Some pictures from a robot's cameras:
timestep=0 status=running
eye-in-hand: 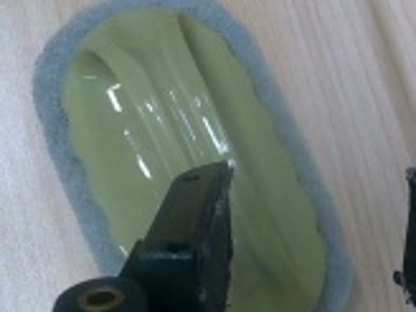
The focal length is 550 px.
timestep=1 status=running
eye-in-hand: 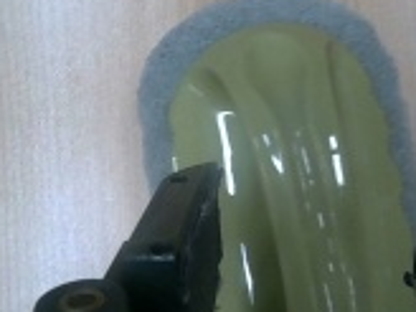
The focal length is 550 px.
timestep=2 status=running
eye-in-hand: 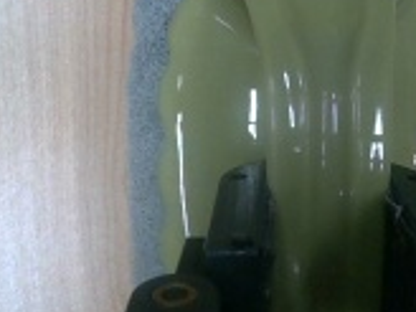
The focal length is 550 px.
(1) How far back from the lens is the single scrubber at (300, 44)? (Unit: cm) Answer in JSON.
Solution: {"value_cm": 9}
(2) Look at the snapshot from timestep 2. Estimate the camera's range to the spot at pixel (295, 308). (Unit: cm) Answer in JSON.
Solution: {"value_cm": 9}
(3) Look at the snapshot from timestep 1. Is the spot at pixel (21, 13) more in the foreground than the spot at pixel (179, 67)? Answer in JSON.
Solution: {"value": false}
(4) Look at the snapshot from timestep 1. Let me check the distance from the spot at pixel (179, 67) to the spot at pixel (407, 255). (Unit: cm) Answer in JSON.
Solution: {"value_cm": 8}
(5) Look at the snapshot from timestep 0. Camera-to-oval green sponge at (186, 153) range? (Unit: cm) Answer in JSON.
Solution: {"value_cm": 17}
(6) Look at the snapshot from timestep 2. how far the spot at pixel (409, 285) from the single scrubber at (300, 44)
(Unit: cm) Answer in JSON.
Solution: {"value_cm": 4}
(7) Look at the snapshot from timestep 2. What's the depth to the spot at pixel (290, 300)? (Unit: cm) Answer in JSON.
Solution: {"value_cm": 9}
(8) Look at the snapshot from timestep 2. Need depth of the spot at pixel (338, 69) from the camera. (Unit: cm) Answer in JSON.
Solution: {"value_cm": 9}
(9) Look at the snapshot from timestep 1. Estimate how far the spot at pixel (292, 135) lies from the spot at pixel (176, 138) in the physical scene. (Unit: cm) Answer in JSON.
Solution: {"value_cm": 3}
